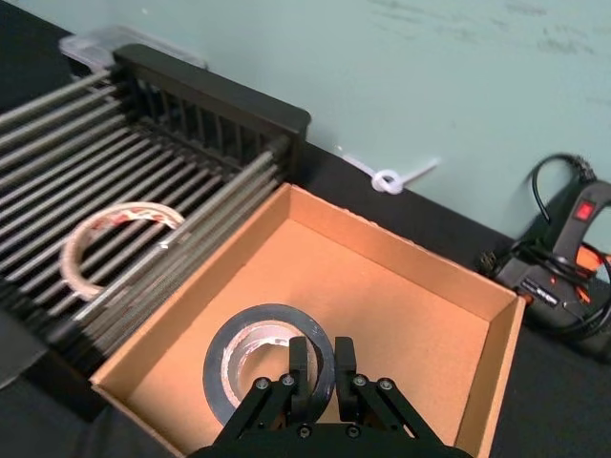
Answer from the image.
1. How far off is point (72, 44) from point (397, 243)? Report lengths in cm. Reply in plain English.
Around 44.4 centimetres, point to point.
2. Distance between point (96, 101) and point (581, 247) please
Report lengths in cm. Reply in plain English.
Around 42.7 centimetres, point to point.
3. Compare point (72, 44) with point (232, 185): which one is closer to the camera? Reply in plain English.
Point (232, 185) is the nearer one.
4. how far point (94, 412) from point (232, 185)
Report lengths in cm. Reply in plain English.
Around 16.2 centimetres, point to point.
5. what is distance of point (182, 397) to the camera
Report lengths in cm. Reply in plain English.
The camera is 23.6 centimetres from point (182, 397).
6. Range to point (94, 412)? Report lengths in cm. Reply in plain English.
22.2 centimetres or so.
